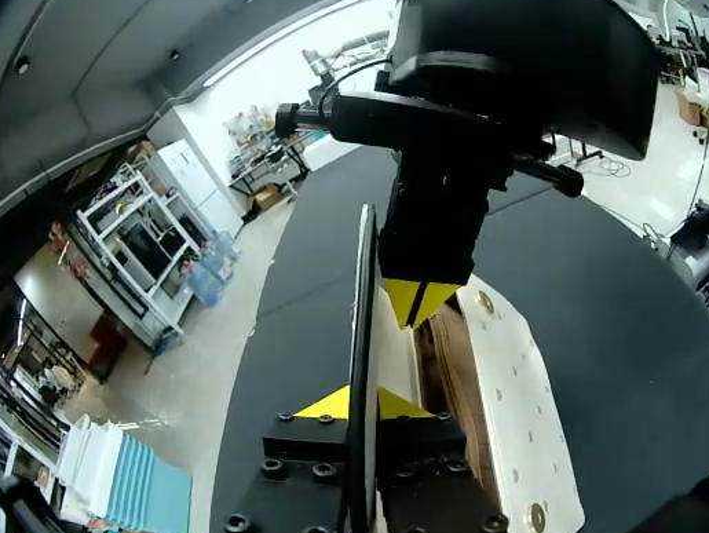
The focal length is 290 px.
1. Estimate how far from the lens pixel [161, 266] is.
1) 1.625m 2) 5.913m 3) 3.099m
3) 3.099m
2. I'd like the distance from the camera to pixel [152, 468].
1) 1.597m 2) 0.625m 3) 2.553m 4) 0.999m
4) 0.999m
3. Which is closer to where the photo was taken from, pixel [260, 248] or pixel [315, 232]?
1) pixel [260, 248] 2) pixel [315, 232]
2) pixel [315, 232]
